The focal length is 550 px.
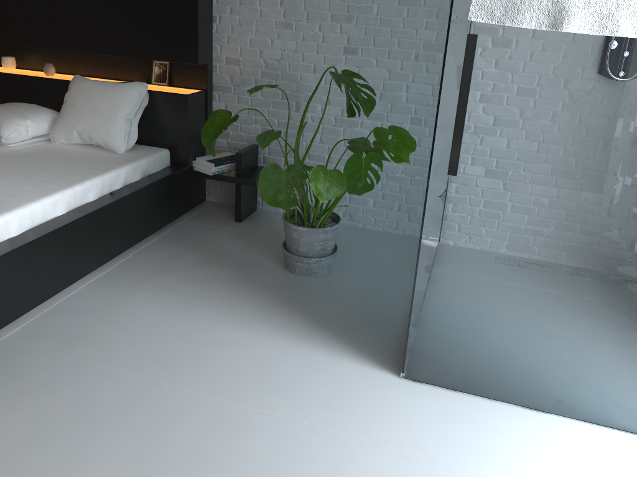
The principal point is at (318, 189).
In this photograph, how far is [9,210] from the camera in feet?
7.47

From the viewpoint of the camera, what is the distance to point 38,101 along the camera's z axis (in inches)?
141

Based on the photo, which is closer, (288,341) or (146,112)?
(288,341)

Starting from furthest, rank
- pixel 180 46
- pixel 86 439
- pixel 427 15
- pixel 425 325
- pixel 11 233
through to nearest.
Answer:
pixel 180 46, pixel 427 15, pixel 11 233, pixel 425 325, pixel 86 439

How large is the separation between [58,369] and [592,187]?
6.36 feet

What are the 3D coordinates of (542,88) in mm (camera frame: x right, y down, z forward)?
(671, -303, 1644)

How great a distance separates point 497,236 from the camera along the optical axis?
1.82m

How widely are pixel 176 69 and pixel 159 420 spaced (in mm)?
2286

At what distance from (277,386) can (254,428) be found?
223mm

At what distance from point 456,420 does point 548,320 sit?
466 millimetres

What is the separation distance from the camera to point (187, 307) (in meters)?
2.47

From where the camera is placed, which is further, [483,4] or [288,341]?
[288,341]

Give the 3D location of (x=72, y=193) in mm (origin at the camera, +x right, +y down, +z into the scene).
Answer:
(-1156, 18, 2581)

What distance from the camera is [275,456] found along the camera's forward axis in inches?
66.6

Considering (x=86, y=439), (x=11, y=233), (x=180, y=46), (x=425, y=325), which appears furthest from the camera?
(x=180, y=46)

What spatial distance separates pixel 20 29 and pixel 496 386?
353 cm

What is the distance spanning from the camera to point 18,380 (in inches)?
76.5

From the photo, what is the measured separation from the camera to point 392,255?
3.12 metres

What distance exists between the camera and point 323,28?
10.5 feet

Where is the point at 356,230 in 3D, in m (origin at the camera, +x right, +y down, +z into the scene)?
(0.24, 0.25, 3.45)

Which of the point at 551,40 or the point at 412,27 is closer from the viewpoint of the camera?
the point at 551,40

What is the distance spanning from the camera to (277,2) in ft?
10.6

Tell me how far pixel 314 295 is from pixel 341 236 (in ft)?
2.45
